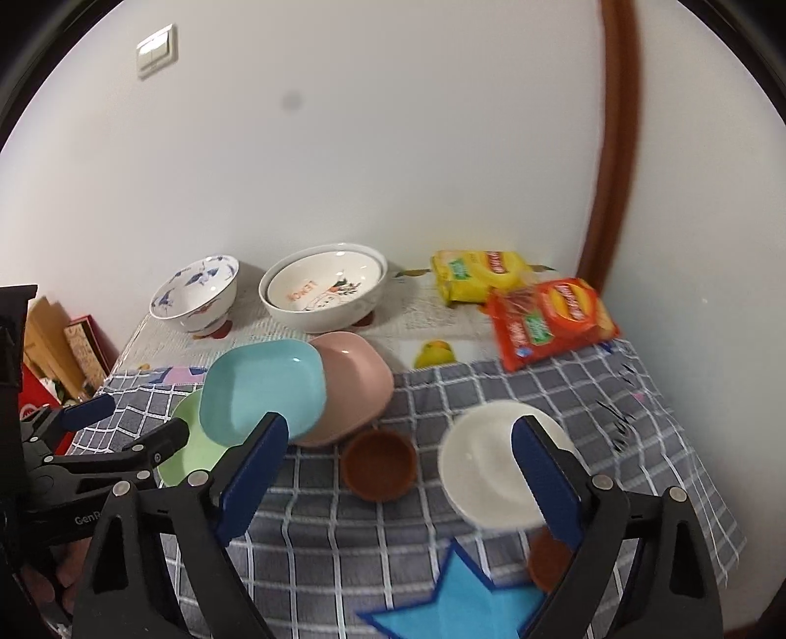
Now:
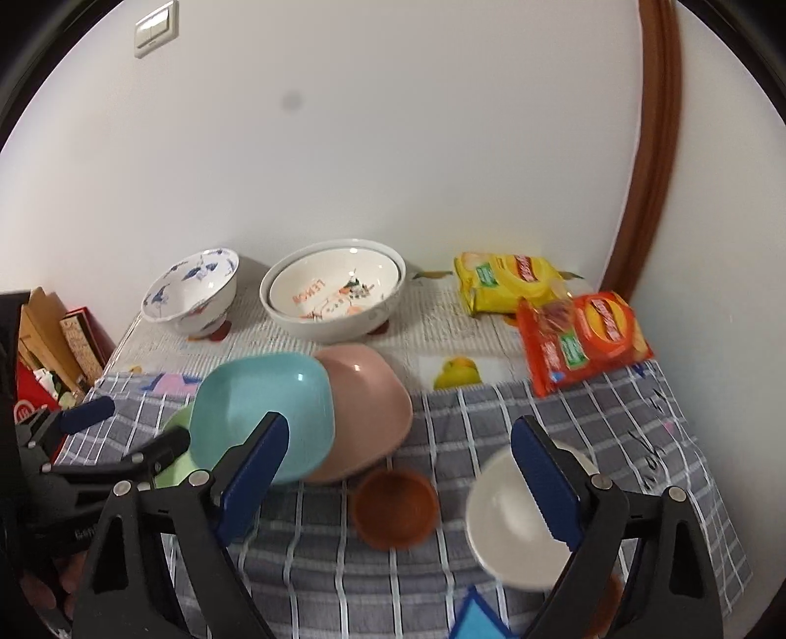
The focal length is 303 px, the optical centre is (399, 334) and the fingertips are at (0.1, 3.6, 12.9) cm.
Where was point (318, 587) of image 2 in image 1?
[313, 543]
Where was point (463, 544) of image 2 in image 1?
[443, 500]
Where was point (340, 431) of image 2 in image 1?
[331, 403]
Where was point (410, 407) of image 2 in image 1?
[392, 383]
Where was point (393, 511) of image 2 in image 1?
[379, 469]
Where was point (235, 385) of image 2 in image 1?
[239, 371]
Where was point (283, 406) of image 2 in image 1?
[282, 387]
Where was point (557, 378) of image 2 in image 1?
[524, 354]
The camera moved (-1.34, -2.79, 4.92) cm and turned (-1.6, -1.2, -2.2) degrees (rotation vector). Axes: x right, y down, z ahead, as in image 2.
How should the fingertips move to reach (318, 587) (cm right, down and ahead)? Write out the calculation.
Same point in image 1: (313, 543)
Lens distortion: too large to triangulate
Estimated depth: about 17.5 cm
Right of the camera: about -6.6 cm
Down from the camera: about 20.5 cm
From the fingertips = (right, down, depth) - fingertips = (-6.6, 20.5, 17.5) - (0.1, 3.6, 12.9) = (-6.7, 16.9, 4.6) cm
Would closing now pinch that exact spot? no
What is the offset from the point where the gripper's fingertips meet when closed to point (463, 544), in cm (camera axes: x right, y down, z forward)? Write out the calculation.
Same point in image 1: (443, 500)
Lens distortion: too large to triangulate
Estimated depth: about 20.9 cm
Right of the camera: about 5.5 cm
Down from the camera: about 17.8 cm
From the fingertips = (right, down, depth) - fingertips = (5.5, 17.8, 20.9) - (0.1, 3.6, 12.9) = (5.4, 14.2, 8.0) cm
Would closing now pinch that exact spot? no
